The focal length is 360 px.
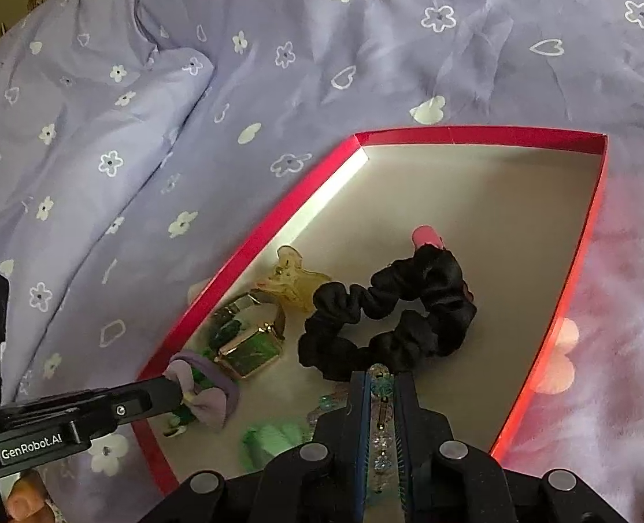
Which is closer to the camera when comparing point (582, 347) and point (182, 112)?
point (582, 347)

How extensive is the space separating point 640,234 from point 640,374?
8.0 centimetres

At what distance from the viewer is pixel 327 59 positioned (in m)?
0.43

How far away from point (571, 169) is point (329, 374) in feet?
0.59

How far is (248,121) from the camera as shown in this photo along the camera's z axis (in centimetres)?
47.4

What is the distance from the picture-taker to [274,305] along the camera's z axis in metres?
0.22

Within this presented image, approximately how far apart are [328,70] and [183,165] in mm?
259

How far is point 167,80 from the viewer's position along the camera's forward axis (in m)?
0.57

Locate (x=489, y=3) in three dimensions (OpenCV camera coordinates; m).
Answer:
(0.176, -0.307, 0.299)

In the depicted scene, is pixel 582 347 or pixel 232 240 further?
pixel 232 240

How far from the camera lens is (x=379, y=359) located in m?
0.14

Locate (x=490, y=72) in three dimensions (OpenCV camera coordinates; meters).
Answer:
(0.154, -0.188, 0.281)

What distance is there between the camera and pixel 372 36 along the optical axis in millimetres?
378

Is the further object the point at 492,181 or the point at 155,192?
the point at 155,192

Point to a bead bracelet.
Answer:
[382, 414]

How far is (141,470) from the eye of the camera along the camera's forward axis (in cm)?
18.5

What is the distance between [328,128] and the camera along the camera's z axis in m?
0.36

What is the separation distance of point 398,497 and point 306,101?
1.423ft
